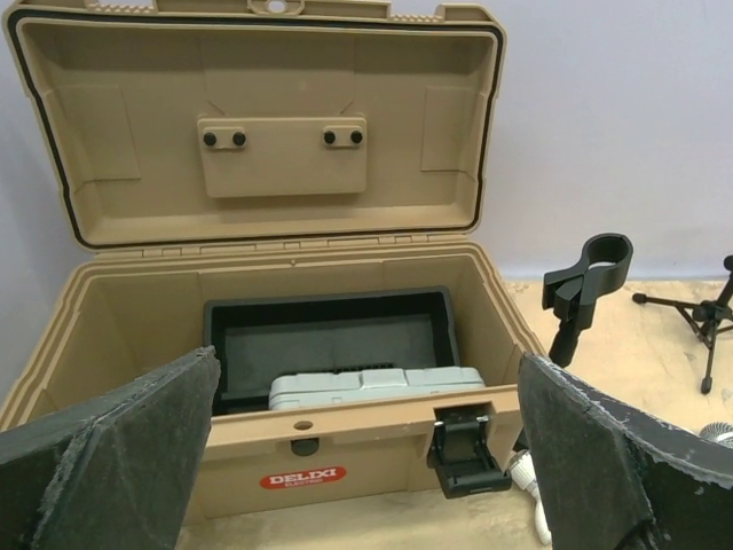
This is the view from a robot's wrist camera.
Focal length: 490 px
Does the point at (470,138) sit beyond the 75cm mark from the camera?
No.
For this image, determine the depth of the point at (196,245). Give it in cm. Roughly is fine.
55cm.
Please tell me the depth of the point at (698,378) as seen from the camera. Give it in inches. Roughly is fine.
25in.
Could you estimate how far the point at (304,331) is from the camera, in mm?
587mm.
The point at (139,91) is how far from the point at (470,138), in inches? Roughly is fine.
13in.
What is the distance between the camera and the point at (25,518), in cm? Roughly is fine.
7cm.
